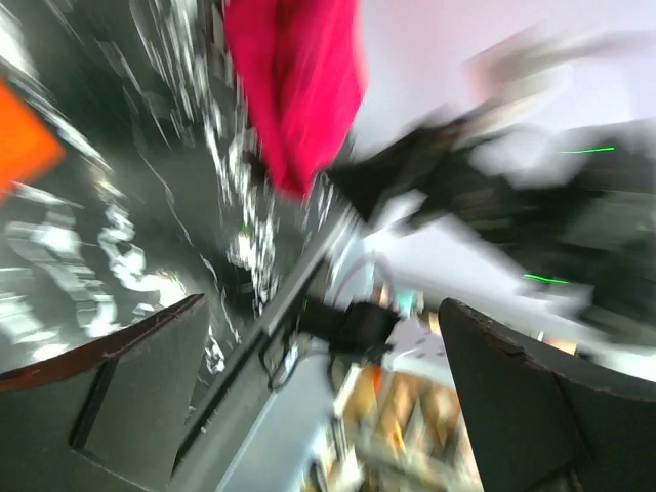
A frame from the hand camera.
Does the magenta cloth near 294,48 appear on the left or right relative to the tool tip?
left
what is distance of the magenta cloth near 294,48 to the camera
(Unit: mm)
365 millimetres
